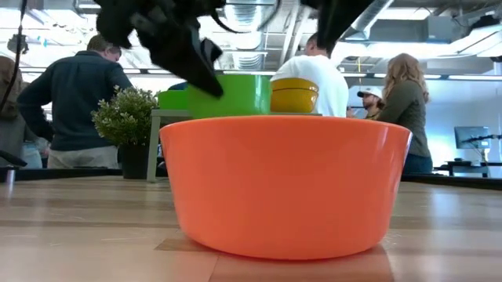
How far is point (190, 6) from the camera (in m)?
0.29
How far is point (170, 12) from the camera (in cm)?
26.3
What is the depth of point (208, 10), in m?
0.31
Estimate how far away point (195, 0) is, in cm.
28.6
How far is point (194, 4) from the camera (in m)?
0.29
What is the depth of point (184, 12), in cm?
30.8
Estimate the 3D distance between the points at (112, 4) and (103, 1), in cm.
15.5
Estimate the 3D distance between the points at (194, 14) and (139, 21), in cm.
9.5
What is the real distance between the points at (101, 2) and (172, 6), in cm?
13.1
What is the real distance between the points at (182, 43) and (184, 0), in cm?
4.8
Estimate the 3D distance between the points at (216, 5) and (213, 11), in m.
0.02
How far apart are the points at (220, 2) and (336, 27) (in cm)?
14.3
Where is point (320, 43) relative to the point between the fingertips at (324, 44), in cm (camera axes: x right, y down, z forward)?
-0.3, -0.5, 0.9
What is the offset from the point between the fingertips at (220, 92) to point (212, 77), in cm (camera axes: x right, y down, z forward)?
-0.8, -1.6, -0.9
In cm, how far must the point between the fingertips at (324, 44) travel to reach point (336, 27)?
2.7
